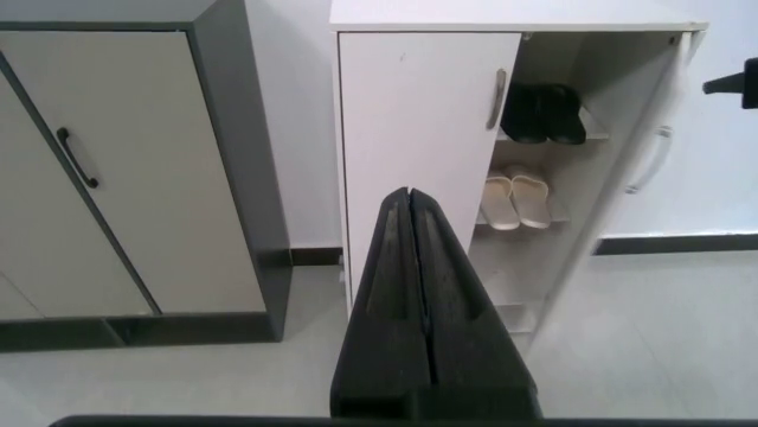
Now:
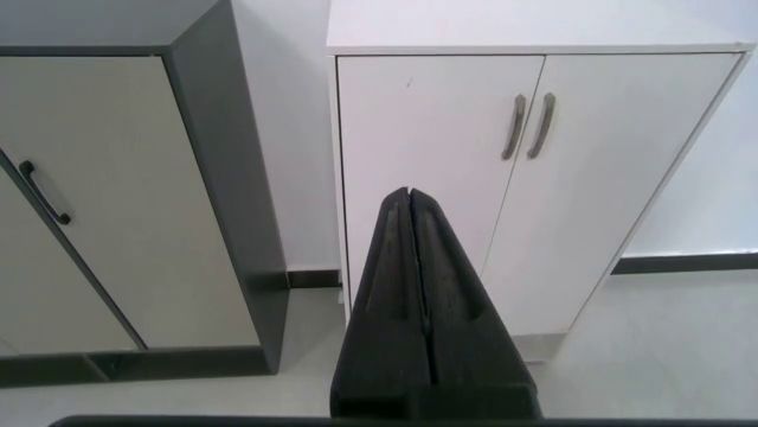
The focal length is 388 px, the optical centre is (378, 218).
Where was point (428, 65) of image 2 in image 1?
[418, 42]
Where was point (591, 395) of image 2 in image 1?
[576, 363]
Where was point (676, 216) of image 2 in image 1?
[658, 197]
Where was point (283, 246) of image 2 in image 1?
[287, 225]
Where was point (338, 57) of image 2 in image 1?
[339, 33]
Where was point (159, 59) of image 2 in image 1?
[183, 35]
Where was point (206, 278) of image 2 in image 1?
[218, 242]
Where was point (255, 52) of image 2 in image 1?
[263, 37]
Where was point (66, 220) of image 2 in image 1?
[94, 184]
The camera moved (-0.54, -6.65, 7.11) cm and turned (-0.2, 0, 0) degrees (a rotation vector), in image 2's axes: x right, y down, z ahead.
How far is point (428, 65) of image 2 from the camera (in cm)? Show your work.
Match in image 1: (418, 42)
Lens distortion: small
Corrected for the turn = (418, 42) rotated by (0.2, 0, 0) degrees = (418, 40)
Disparity in y = 40 - 65 = -25 px
Pixels from centre = 40 - 218 = -178 px
Depth = (focal length * move down - pixels from centre * move ahead) / disparity = (388 * (-6.65) - (-178) * 7.11) / (-25) = (-2580.2 - (-1265.58)) / (-25) = -1314.62 / (-25) = 52.6 cm
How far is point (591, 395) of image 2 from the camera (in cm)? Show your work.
Match in image 1: (576, 363)
Lens distortion: small
Corrected for the turn = (576, 363) rotated by (0.2, 0, 0) degrees = (576, 361)
Disparity in y = 361 - 395 = -34 px
Pixels from centre = 361 - 218 = 143 px
Depth = (focal length * move down - pixels from centre * move ahead) / disparity = (388 * (-6.65) - 143 * 7.11) / (-34) = (-2580.2 - 1016.73) / (-34) = -3596.93 / (-34) = 105.8 cm
